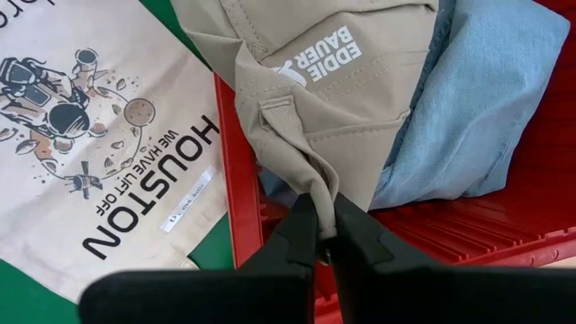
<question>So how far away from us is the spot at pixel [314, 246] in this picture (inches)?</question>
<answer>2.6 inches</answer>
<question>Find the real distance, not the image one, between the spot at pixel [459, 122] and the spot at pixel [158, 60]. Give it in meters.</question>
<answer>0.348 meters</answer>
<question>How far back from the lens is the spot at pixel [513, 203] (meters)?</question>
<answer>0.357 meters</answer>
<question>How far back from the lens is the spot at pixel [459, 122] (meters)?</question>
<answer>0.312 meters</answer>
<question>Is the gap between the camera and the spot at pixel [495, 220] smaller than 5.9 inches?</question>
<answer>No</answer>
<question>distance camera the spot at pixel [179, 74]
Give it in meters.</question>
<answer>0.352 meters</answer>
